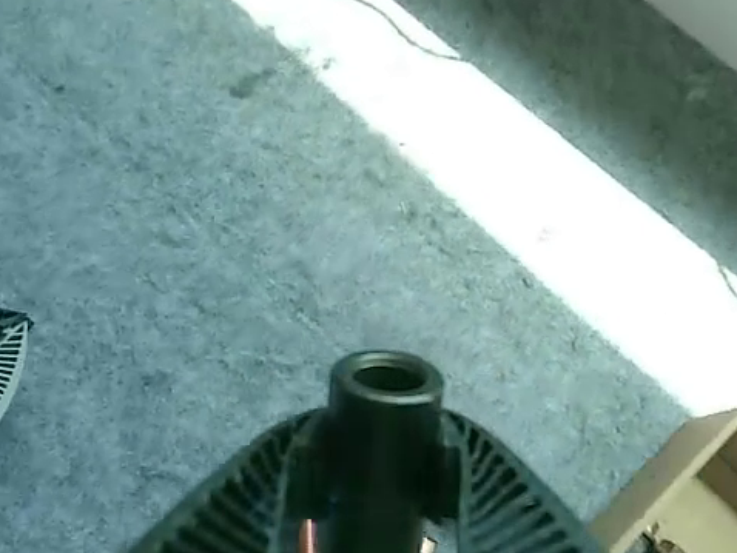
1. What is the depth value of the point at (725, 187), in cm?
Around 39.8 centimeters.
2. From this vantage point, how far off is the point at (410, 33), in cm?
It's roughly 41.7 centimeters from the lens.
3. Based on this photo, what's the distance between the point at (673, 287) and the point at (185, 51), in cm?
My estimate is 30.1 centimeters.
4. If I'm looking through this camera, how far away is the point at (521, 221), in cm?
It's roughly 38.3 centimeters from the lens.
